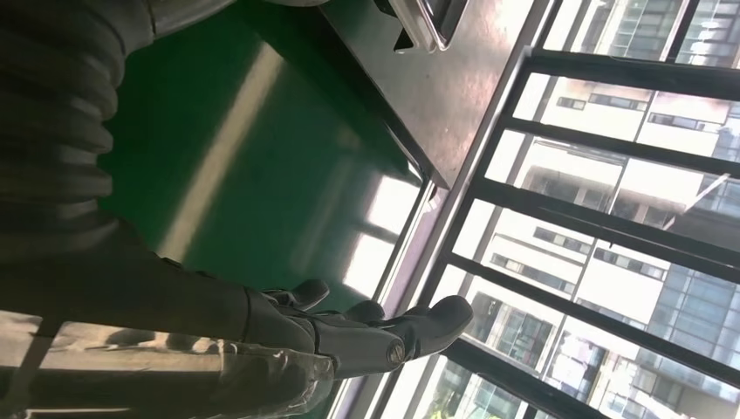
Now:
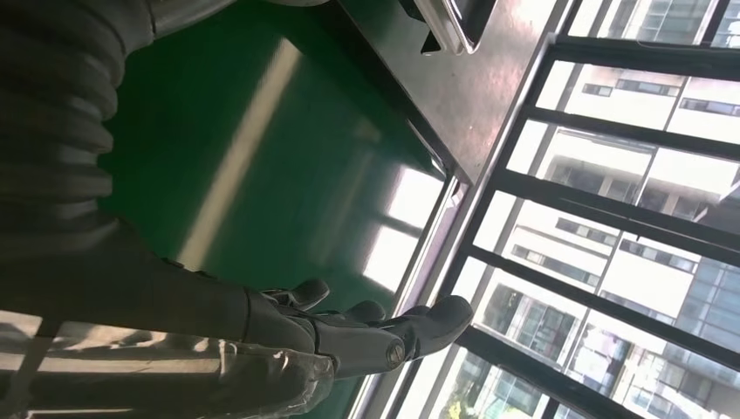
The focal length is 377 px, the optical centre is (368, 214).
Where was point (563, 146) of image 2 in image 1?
[540, 156]
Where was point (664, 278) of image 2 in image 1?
[636, 285]
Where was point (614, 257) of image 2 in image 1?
[589, 264]
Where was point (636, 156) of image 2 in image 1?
[608, 167]
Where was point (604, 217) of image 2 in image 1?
[579, 226]
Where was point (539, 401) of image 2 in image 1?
[518, 409]
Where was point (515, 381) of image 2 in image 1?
[495, 390]
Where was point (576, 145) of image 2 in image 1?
[552, 156]
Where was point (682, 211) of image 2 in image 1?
[652, 220]
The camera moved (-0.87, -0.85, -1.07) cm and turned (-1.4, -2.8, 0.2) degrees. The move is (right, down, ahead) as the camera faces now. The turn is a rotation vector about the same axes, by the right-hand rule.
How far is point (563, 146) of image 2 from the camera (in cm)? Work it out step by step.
Same point in image 1: (540, 156)
Lens distortion: small
Corrected for the turn = (540, 156) rotated by (1.4, 2.8, -0.2) degrees = (563, 144)
Shift in y = 144 - 146 = -2 px, too small to triangulate
Estimated depth ≈ 234.4 cm
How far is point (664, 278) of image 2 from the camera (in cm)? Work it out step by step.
Same point in image 1: (636, 285)
Lens distortion: small
Corrected for the turn = (636, 285) rotated by (1.4, 2.8, -0.2) degrees = (664, 277)
Shift in y = 277 - 278 = -1 px, too small to triangulate
Estimated depth ≈ 193.4 cm
